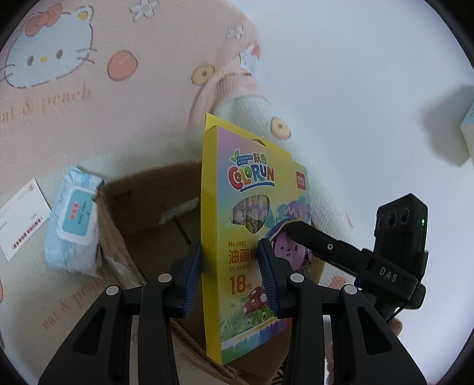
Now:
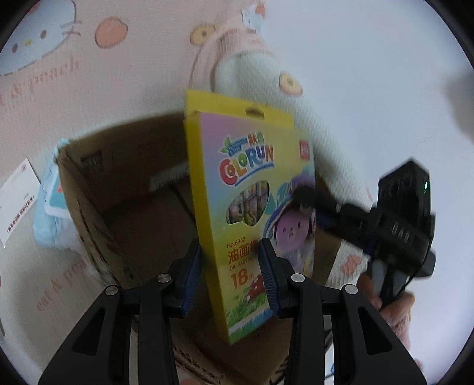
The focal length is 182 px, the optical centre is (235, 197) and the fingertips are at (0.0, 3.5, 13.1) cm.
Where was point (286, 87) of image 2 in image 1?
[277, 130]
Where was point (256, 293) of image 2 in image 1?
[253, 307]
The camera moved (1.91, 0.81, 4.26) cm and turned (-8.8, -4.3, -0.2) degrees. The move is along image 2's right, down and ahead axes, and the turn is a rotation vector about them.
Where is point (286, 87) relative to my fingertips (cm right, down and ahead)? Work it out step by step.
Same point in image 1: (277, 130)
Lens distortion: too large to triangulate
Depth by eye ≈ 25.3 cm
Right of the camera ≈ 8.4 cm
Down from the camera ≈ -18.2 cm
Offset = (right, down, depth) − fingertips = (8.4, -18.2, 25.3) − (0.0, 3.5, 13.1) = (8.4, -21.7, 12.2) cm
Would the fingertips close on that exact spot? no
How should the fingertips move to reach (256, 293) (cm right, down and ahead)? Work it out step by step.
Same point in image 1: (253, 307)
Lens distortion: too large to triangulate
Depth by eye ≈ 13.0 cm
Right of the camera ≈ 1.7 cm
Down from the camera ≈ 7.6 cm
Offset = (right, down, depth) − fingertips = (1.7, 7.6, 13.0) − (0.0, 3.5, 13.1) = (1.7, 4.1, -0.1) cm
Would the fingertips close on that exact spot? no
